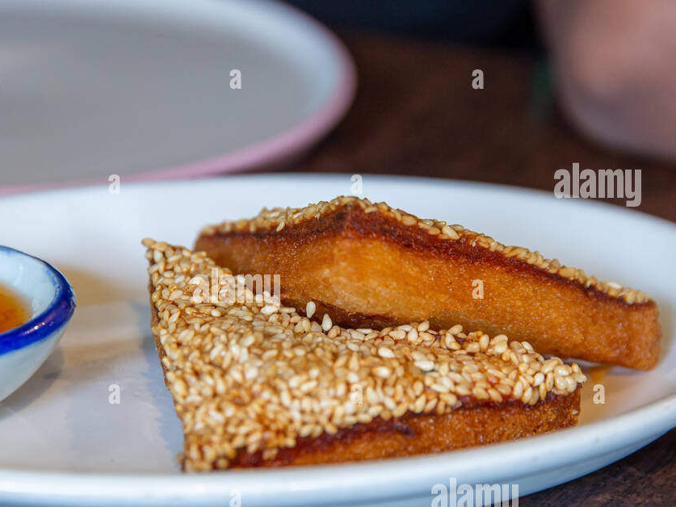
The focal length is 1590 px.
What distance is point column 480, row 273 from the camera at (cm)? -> 32.6
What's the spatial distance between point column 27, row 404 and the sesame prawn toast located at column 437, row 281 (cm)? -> 8.8
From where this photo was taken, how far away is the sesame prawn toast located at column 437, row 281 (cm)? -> 32.3
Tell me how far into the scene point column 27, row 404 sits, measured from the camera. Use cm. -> 32.9
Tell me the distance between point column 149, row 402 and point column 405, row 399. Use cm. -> 6.0
